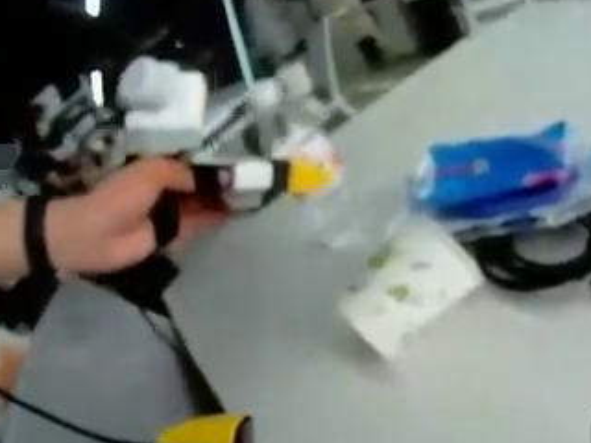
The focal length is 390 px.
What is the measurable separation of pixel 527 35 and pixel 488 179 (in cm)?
57.6

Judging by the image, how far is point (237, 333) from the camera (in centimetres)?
38.1

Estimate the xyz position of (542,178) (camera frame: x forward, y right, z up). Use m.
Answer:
(0.241, 0.175, 0.034)

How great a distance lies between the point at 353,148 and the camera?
58.5 cm

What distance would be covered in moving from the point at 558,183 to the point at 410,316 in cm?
14.9

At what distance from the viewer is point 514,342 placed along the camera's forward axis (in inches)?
7.85

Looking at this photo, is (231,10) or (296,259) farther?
(231,10)

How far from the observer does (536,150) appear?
0.888 ft

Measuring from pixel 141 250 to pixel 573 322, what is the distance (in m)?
0.306

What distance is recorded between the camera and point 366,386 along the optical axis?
9.57 inches

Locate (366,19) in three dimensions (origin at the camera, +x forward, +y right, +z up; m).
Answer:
(3.885, 0.649, 2.241)

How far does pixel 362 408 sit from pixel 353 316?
63 mm

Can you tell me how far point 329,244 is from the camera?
404mm

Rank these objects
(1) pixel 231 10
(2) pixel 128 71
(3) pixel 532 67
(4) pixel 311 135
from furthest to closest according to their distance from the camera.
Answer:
(1) pixel 231 10, (3) pixel 532 67, (4) pixel 311 135, (2) pixel 128 71

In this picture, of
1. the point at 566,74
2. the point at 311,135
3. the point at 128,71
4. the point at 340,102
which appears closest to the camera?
the point at 128,71

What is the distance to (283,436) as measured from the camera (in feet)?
0.820

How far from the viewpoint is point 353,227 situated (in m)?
0.404

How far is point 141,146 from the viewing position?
0.280 meters

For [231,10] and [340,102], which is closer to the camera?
[231,10]

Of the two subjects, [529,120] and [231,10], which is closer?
[529,120]

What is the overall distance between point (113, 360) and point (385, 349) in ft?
0.956

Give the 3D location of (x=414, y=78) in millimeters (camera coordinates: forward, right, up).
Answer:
(725, 225, 292)
